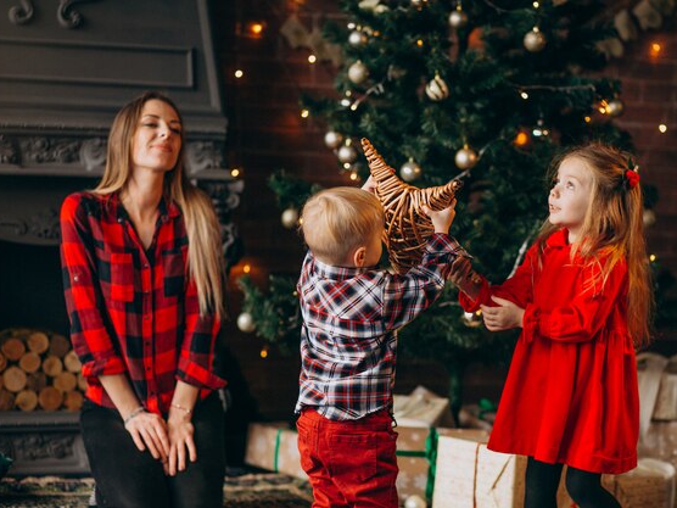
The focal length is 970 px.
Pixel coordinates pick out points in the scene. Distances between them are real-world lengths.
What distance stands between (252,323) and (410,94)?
0.96 metres

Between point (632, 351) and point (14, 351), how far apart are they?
229cm

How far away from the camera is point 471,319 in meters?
3.01

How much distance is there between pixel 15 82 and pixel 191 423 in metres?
1.51

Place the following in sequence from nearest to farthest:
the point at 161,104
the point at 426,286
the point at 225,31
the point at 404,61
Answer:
1. the point at 426,286
2. the point at 161,104
3. the point at 404,61
4. the point at 225,31

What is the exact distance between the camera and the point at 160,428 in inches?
93.4

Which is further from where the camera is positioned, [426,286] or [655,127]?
[655,127]

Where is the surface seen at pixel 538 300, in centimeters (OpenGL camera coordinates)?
(47, -11, -228)

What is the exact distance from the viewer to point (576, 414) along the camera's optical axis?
2.23 meters

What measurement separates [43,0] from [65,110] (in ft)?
1.28

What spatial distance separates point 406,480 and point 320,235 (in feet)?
4.66

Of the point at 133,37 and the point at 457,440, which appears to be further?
the point at 133,37

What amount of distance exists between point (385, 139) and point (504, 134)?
1.28ft

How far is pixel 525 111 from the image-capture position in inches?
128

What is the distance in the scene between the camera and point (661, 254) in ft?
14.0

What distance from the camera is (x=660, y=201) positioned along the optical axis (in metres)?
4.27

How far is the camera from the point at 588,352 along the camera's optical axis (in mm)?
2223

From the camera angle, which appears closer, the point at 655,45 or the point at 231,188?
the point at 231,188

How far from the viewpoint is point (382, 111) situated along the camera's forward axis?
3.32 meters

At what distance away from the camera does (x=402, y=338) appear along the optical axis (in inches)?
130

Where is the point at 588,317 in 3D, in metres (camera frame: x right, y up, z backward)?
(0.55, -0.14, -2.14)

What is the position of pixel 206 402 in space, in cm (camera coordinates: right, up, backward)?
(-34, -38, -253)

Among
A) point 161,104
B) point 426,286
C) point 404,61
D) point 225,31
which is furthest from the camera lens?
point 225,31
